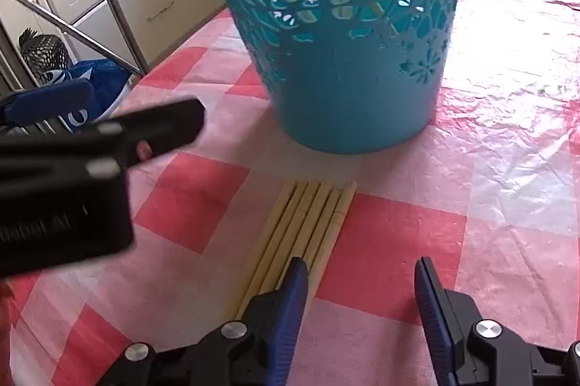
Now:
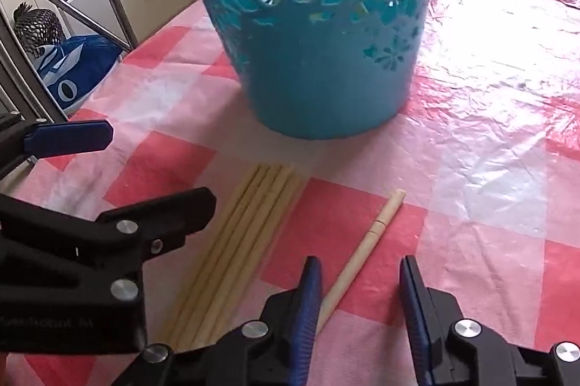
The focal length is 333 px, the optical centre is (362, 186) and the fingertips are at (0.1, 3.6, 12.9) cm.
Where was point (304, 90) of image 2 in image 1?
[341, 105]
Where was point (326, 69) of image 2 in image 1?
[364, 83]
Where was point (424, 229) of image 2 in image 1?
[465, 235]
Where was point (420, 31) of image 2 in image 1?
[448, 44]
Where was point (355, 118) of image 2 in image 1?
[388, 131]
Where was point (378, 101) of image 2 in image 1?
[410, 114]
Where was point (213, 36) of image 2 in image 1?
[233, 55]
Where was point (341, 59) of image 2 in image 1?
[376, 73]
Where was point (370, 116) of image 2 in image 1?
[402, 129]
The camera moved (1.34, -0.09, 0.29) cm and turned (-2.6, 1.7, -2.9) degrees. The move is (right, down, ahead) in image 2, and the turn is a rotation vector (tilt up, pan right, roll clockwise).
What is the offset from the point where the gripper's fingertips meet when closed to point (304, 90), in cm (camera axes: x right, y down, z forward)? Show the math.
In image 1: (341, 105)
Lens distortion: small
Without the rotation = (341, 105) rotated by (2.6, -1.7, 2.9) degrees = (335, 87)
Parallax in x = 335 - 304 = 31 px
Pixels from centre = 335 - 362 = -27 px
Depth = (focal length × move right - pixels from centre × move ahead) / parallax = (333 × 1.34 - (-27) × 0.29) / 31 = (446.22 - (-7.83)) / 31 = 454.05 / 31 = 14.6 cm
Right of the camera ≈ -2.6 cm
Down from the camera ≈ -4.4 cm
From the fingertips = (right, down, depth) - fingertips = (-2.6, -4.4, 14.6) - (0.1, 3.6, 12.9) = (-2.7, -8.0, 1.7) cm
Between the fingers? no
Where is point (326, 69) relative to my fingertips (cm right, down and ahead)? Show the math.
In image 1: (364, 83)
Lens distortion: small
Without the rotation = (364, 83) rotated by (2.6, -1.7, 2.9) degrees = (360, 66)
Parallax in x = 360 - 326 = 34 px
Pixels from centre = 360 - 362 = -2 px
Depth = (focal length × move right - pixels from centre × move ahead) / parallax = (333 × 1.34 - (-2) × 0.29) / 34 = (446.22 - (-0.58)) / 34 = 446.8 / 34 = 13.1 cm
Right of the camera ≈ -1.5 cm
Down from the camera ≈ -4.8 cm
From the fingertips = (right, down, depth) - fingertips = (-1.5, -4.8, 13.1) - (0.1, 3.6, 12.9) = (-1.6, -8.4, 0.2) cm
Between the fingers? no
